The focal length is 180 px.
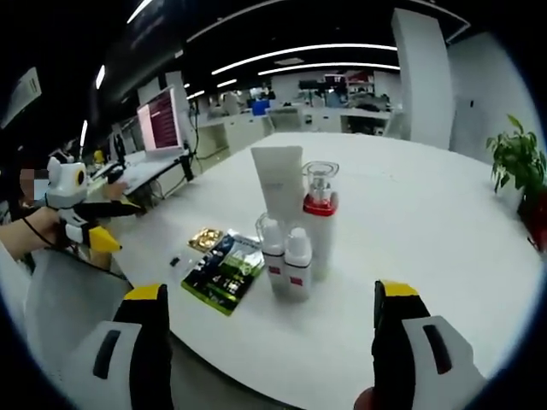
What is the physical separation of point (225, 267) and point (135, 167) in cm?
61.6

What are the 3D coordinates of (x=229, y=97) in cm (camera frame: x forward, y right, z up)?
(400.9, -105.4, 280.4)

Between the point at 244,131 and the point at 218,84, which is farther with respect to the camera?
the point at 218,84

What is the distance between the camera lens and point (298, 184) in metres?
0.207

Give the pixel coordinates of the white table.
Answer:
(427, 222)

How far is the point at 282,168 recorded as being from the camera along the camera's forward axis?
204 mm

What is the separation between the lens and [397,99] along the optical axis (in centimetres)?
357.6

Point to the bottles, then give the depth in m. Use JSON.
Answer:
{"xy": [295, 235], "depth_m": 0.177}

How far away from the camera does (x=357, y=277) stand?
0.241m

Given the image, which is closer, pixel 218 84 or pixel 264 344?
pixel 264 344

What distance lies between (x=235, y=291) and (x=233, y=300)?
0.051ft

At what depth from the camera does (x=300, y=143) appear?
884 mm

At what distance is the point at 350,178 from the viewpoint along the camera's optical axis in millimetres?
502

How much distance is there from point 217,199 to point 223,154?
10.980 feet

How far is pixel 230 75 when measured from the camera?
4498mm

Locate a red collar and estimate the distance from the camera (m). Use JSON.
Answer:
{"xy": [320, 205], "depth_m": 0.193}

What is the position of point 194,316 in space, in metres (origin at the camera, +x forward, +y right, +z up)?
(0.222, -0.116, -0.169)

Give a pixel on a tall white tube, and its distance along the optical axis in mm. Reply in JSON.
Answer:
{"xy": [278, 184], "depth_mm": 215}

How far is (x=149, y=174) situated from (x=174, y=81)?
4.783m

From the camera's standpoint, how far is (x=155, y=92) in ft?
9.890

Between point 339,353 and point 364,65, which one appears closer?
point 339,353
